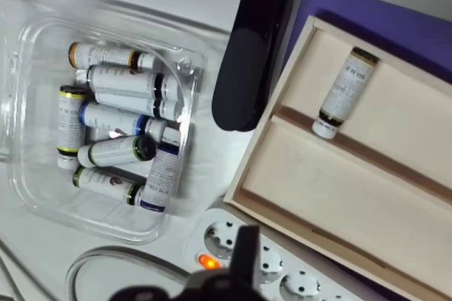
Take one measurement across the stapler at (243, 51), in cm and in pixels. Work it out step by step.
Actual size ≈ 3.7 cm
Edges: (226, 47), (272, 58)
Apparent size = √((272 - 226)² + (58 - 47)²) = 47 px
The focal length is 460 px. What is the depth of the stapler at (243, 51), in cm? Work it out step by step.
Distance = focal length · actual size / apparent size = 460 · 3.7 / 47 = 36.2 cm
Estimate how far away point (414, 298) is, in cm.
42.5
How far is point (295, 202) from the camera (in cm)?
43.9
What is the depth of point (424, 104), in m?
0.395
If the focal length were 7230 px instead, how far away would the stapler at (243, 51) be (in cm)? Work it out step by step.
Distance = focal length · actual size / apparent size = 7230 · 3.7 / 47 = 569.2 cm
